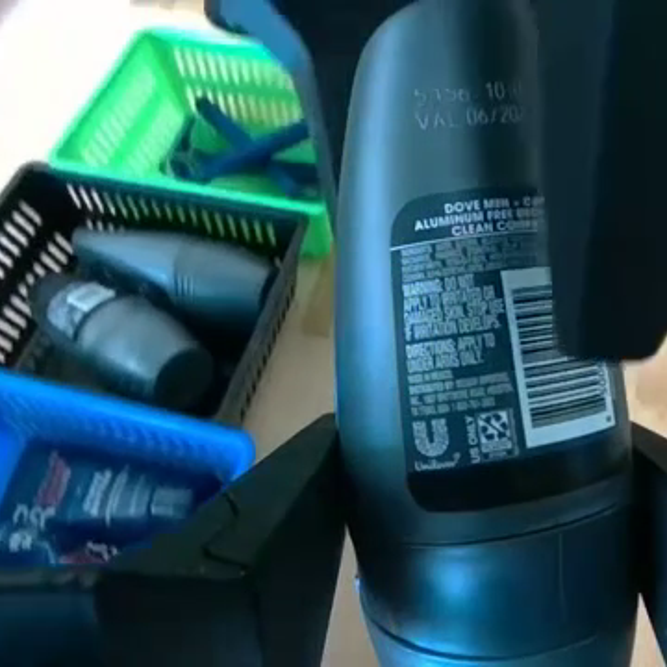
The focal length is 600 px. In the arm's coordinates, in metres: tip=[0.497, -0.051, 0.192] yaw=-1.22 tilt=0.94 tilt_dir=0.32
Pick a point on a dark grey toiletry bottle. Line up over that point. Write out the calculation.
Dark grey toiletry bottle: pixel (484, 315)
Going straight down, the gripper lands at: (479, 444)
Offset right in the picture ≈ -0.003 m
Offset up in the picture ≈ 0.001 m
Picture right, in the arm's axes = (cos(yaw), sin(yaw)) = (cos(-1.22), sin(-1.22)) = (0.344, -0.939)
Picture up, in the arm's axes = (-sin(yaw), cos(yaw)) = (0.939, 0.344)
Move = offset right × picture right + offset up × picture up = -0.003 × (0.344, -0.939) + 0.001 × (0.939, 0.344) = (0.000, 0.003) m
Target = tip + move = (0.497, -0.051) + (0.000, 0.003) = (0.497, -0.048) m
Length of the move = √(0.000² + 0.003²) = 0.003 m
Lined up before the move (within 0.02 m)? 0.003 < 0.02, so yes
